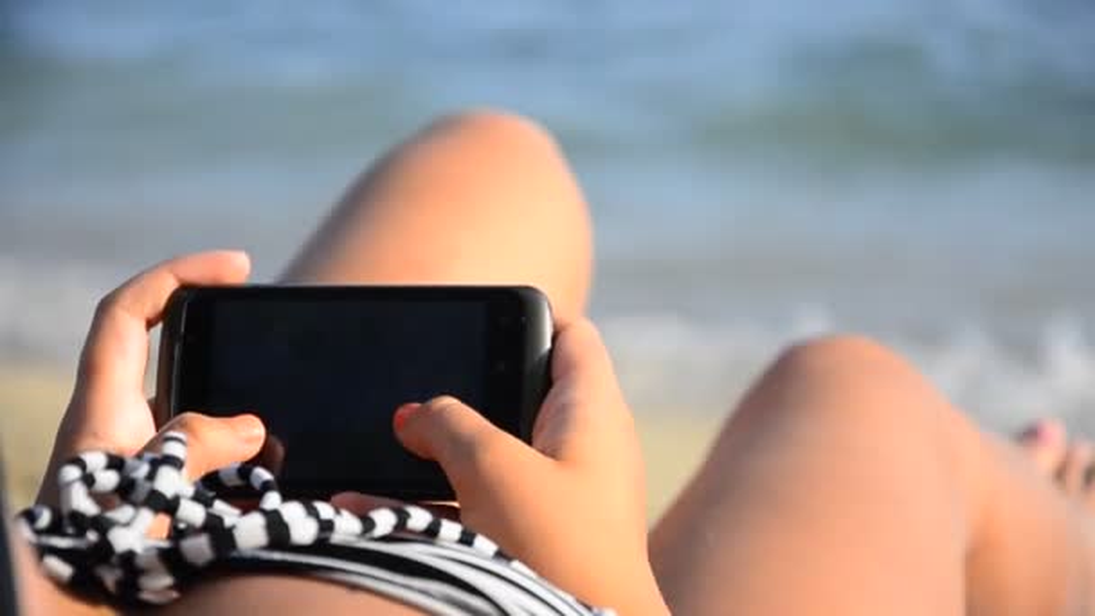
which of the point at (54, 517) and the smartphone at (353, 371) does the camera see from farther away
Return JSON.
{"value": "smartphone at (353, 371)"}
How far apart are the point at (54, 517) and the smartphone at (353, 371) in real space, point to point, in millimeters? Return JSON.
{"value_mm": 141}
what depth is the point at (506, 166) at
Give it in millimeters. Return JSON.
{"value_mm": 902}
